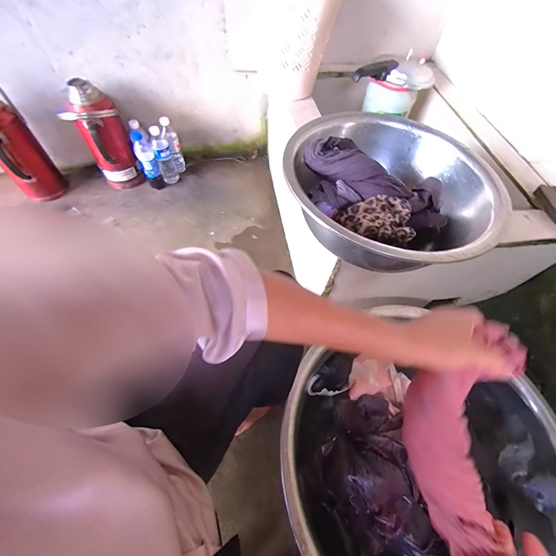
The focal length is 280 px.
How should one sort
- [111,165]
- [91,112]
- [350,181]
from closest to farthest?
[350,181] < [91,112] < [111,165]

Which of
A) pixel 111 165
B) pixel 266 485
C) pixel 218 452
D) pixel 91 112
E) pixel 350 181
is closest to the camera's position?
pixel 218 452

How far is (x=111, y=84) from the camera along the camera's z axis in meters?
0.96

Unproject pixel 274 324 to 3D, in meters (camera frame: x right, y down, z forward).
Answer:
(-0.004, 0.049, 0.294)

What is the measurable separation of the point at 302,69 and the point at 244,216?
1.668ft

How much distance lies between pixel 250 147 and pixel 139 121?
46.8cm

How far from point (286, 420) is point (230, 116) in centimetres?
119.7

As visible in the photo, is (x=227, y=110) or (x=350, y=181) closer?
(x=350, y=181)

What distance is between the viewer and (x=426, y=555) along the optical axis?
0.54m

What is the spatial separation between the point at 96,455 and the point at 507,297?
3.664 ft

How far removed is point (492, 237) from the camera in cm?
45.6

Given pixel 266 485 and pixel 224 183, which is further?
pixel 224 183

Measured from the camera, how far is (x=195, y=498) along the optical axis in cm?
33.7

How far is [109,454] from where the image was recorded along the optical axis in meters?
0.20

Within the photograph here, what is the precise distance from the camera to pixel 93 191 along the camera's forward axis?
3.765ft

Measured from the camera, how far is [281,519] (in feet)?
2.04

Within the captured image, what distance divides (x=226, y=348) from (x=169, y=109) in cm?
117.3

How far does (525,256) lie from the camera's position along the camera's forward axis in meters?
0.69

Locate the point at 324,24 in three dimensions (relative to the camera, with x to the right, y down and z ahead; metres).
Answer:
(0.128, -0.698, 0.768)

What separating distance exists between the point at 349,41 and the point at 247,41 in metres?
0.42

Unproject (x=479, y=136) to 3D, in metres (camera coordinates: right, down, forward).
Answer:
(0.633, -0.446, 0.876)

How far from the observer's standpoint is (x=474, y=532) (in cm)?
29.5

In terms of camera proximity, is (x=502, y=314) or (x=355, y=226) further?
(x=502, y=314)
